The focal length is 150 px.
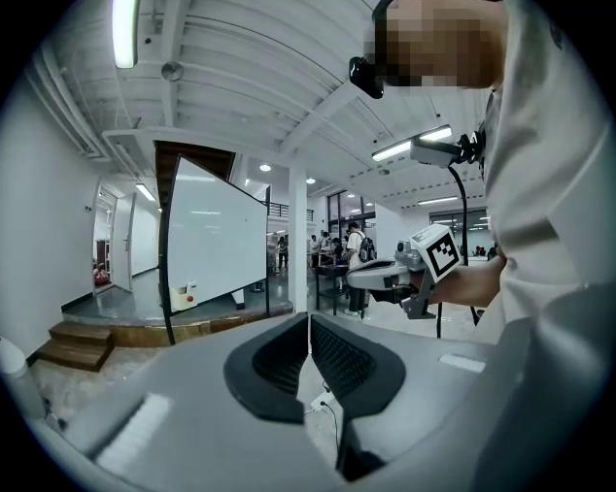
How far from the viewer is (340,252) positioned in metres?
3.954

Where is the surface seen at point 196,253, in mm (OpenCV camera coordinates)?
(-695, 51, 787)

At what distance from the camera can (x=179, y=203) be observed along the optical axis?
645mm

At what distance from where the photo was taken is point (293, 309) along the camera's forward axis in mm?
2260

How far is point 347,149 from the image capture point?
224.8 centimetres

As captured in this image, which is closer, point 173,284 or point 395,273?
point 395,273

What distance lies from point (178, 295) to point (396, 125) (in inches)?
114.79

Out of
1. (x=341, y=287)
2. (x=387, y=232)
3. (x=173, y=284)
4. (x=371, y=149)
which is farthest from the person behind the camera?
(x=387, y=232)

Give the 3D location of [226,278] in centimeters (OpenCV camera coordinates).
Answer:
(-64.1, 26.4, 106.2)

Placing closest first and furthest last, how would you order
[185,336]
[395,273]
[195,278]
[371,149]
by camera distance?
[395,273]
[195,278]
[185,336]
[371,149]

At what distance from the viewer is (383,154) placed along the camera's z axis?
180.8 cm

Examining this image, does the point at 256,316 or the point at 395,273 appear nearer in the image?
the point at 395,273

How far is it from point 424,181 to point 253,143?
4.042m

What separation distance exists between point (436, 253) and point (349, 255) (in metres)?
2.326

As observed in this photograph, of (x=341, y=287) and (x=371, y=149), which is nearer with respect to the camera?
(x=371, y=149)

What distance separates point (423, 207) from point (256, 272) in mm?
5863

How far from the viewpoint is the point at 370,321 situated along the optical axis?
6.971 feet

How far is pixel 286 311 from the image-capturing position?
216.2cm

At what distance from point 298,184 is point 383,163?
1833 mm

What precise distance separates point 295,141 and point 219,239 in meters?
1.798

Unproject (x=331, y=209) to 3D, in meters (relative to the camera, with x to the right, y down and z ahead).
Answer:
(0.980, -1.523, 5.874)

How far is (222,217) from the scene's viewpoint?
100.6 centimetres

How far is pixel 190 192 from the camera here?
71.5 centimetres
